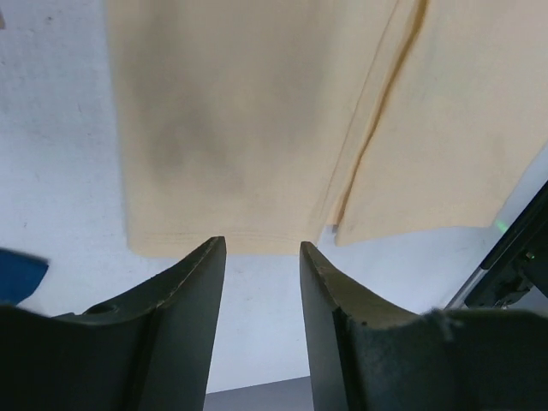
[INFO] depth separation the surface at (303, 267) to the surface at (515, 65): 6.7 centimetres
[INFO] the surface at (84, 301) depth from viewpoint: 24.4 centimetres
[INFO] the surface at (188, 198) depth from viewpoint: 20.3 centimetres
